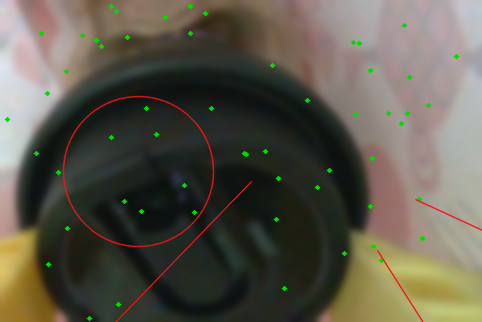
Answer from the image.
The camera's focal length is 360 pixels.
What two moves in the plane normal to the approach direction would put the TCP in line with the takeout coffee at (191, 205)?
0.001 metres to the left, 0.018 metres up
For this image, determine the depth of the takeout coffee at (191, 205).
around 0.082 metres
